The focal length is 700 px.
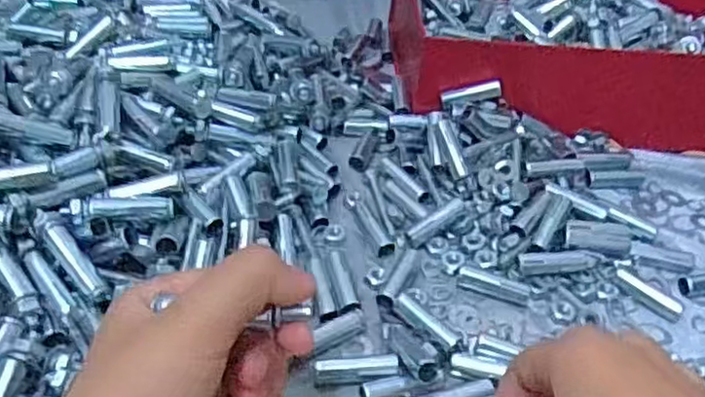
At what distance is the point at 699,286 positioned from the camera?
1.324ft

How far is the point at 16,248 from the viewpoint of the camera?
1.112 ft

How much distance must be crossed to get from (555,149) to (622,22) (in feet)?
0.446

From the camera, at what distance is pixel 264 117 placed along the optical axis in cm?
43.7

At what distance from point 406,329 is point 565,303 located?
0.093m

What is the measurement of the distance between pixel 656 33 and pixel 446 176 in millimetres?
203

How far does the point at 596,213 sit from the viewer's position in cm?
41.9

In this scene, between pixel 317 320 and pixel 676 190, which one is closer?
pixel 317 320

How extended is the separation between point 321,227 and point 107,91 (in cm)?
14.4

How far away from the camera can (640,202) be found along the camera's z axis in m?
0.459

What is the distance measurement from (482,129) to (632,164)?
0.113 meters

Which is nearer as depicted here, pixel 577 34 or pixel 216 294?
pixel 216 294

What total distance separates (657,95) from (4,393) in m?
0.441

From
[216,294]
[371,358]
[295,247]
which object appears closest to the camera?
[216,294]

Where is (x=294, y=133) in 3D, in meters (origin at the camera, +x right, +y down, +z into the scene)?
(-0.037, -0.041, 0.447)

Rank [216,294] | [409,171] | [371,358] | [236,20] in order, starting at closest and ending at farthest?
[216,294]
[371,358]
[409,171]
[236,20]

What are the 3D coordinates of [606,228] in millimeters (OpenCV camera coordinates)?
(149, 17, 411)

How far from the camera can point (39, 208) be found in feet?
1.134

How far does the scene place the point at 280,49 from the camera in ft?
1.774

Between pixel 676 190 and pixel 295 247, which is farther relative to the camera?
pixel 676 190

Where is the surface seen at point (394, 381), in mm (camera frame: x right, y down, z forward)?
(20, 86, 327)

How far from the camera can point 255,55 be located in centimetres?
52.0

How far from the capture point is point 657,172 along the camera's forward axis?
0.476 metres
